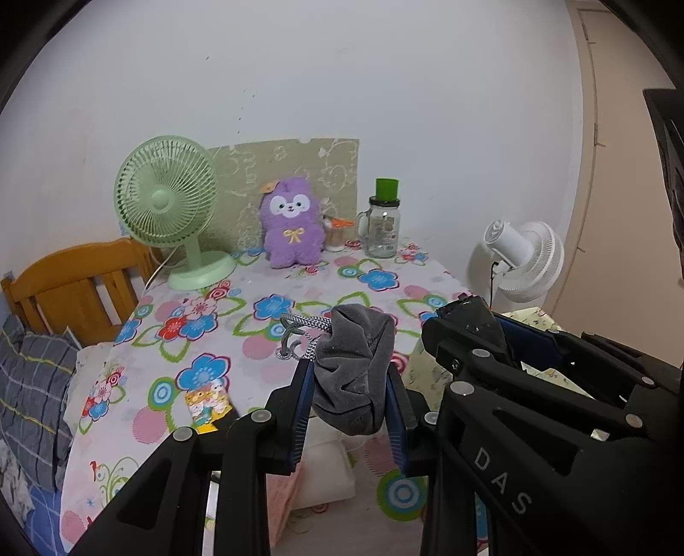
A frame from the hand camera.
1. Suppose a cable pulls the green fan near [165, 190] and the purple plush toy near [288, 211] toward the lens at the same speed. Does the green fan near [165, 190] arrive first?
yes
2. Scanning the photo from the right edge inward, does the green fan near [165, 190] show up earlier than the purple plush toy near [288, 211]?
no
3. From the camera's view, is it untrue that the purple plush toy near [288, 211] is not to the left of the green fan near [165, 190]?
no
